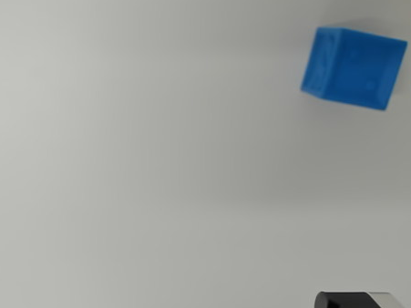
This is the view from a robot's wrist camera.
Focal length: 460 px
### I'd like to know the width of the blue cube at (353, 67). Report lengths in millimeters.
69 mm

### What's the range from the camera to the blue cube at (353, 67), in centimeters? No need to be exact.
36 cm

